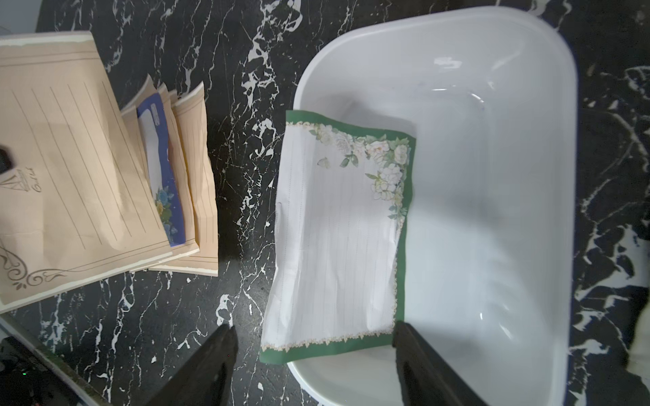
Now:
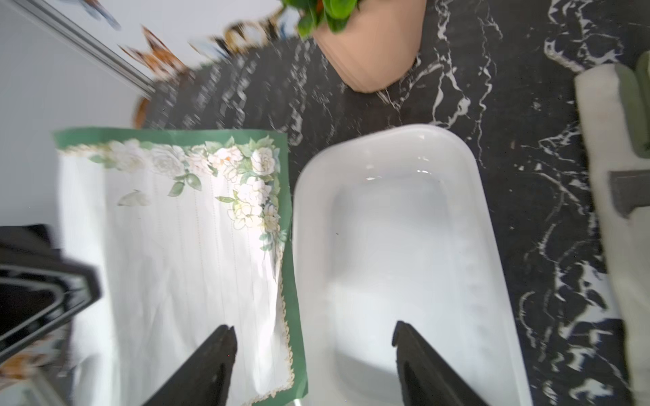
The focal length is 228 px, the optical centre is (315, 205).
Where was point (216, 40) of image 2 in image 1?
out of view
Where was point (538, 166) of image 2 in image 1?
[614, 105]
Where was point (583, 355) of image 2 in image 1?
[591, 317]
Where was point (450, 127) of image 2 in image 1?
hidden
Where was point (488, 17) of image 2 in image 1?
out of view
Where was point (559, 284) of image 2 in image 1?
[591, 246]
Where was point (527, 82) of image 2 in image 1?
out of view
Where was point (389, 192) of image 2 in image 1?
[416, 116]
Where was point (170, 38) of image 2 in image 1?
out of view
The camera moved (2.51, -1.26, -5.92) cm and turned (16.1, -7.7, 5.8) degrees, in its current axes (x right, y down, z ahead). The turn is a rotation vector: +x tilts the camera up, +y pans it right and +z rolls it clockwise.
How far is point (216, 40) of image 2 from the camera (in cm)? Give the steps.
In image 1: out of view, so can't triangulate
Depth ≈ 50.0 cm
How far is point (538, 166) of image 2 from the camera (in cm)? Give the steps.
In image 1: (614, 105)
Lens distortion: small
Without the rotation = (614, 105) rotated by (-16.1, 7.7, -5.8) degrees = (662, 130)
Parallax in x = 662 − 538 = 124 px
Pixels from centre = 662 − 315 = 347 px
Depth = (focal length × move right − pixels from centre × move ahead) / parallax = (228 × 2.51 − 347 × (-5.92)) / 124 = (572.28 − (-2054.24)) / 124 = 2626.52 / 124 = 21.2 cm
